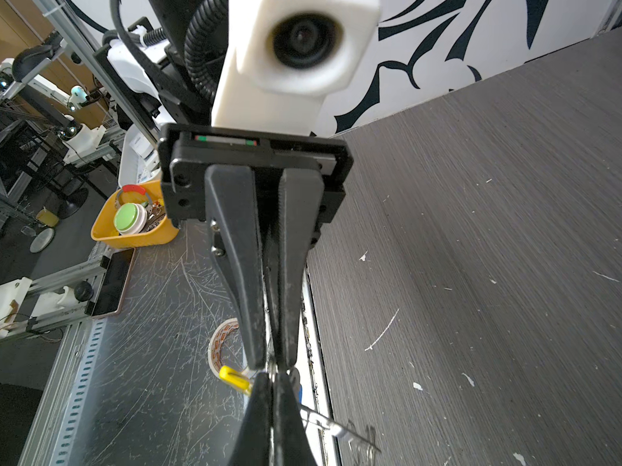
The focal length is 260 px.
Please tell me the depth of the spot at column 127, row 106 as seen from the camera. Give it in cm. About 53.6 cm.
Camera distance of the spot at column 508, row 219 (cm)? Maybe 45.9 cm.
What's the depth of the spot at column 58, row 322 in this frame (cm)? It's about 53.0 cm away.
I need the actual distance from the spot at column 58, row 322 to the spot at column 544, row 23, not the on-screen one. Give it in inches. Looks like 48.9 in.
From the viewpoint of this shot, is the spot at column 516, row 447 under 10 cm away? No.
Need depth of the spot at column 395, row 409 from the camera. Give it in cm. About 35.6 cm from the camera.
